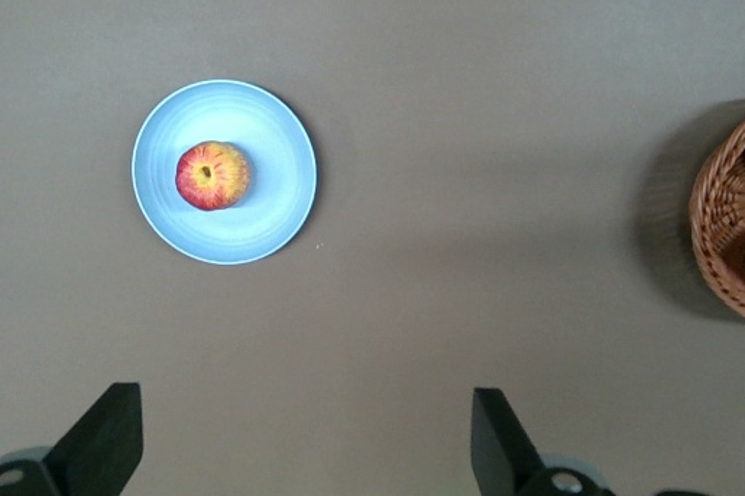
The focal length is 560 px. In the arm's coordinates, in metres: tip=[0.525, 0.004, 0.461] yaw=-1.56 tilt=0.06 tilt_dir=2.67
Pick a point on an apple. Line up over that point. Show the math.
Apple: pixel (211, 180)
Spot straight below the gripper: (346, 203)
Error right in the image: about -0.133 m
Error up in the image: about 0.035 m
Image right, in the arm's axes = (cos(yaw), sin(yaw)) = (cos(-1.56), sin(-1.56)) = (0.011, -1.000)
Image up, in the arm's axes = (-sin(yaw), cos(yaw)) = (1.000, 0.011)
Move = error right * image right + error up * image up = -0.133 * (0.011, -1.000) + 0.035 * (1.000, 0.011) = (0.034, 0.133) m
Target = tip + move = (0.525, 0.004) + (0.034, 0.133) = (0.559, 0.137) m
Distance to move = sqrt(0.034^2 + 0.133^2) = 0.137 m
Already lined up (within 0.02 m)? 0.137 >= 0.02, so no
